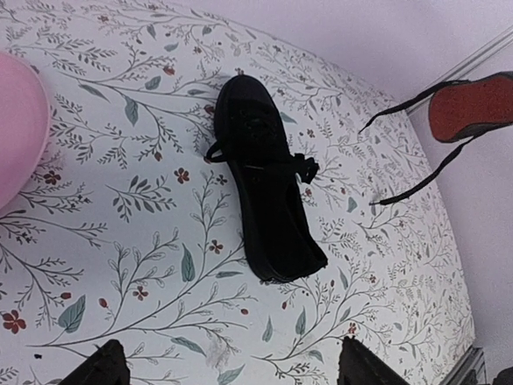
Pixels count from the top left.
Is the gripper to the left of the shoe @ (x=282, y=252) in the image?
Yes.
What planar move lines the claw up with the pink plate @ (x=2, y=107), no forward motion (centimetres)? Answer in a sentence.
You'd go 21.9 cm to the left and 7.9 cm up.
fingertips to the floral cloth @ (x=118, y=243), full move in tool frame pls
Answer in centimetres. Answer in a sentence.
The fingertips will meet the floral cloth @ (x=118, y=243) after a gripper-frame move of 9.8 cm to the left, 4.6 cm down and 14.3 cm forward.
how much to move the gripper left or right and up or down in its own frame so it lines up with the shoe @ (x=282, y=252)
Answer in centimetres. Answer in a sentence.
To line the gripper up with the shoe @ (x=282, y=252) in its own frame, it should move 4.5 cm to the right and 6.5 cm down.
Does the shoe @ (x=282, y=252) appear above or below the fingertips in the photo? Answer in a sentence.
In the photo, the shoe @ (x=282, y=252) is above the fingertips.
